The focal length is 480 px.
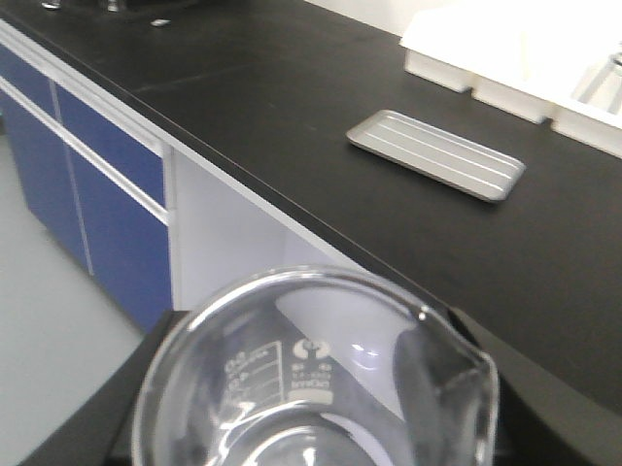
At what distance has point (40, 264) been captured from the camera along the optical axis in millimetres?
1480

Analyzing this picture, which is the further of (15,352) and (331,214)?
(15,352)

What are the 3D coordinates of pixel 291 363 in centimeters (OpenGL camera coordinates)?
(-0.5, -3.4, -11.2)

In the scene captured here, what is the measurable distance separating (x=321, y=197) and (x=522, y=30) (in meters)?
0.715

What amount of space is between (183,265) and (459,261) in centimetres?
57.2

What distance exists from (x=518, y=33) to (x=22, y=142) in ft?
3.922

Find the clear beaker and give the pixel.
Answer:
[312,382]

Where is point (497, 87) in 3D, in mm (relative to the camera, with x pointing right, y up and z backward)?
(346, 246, -914)

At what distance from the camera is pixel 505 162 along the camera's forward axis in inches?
29.70

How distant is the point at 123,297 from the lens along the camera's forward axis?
3.904ft

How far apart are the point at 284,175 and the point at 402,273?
0.724ft

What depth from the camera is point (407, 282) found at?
0.523 meters

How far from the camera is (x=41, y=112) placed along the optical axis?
42.11 inches

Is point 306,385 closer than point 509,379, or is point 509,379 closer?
point 509,379

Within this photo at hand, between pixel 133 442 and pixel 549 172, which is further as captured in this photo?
pixel 549 172

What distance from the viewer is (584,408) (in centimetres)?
7.8

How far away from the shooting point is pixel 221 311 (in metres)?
0.103

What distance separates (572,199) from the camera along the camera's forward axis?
712 millimetres
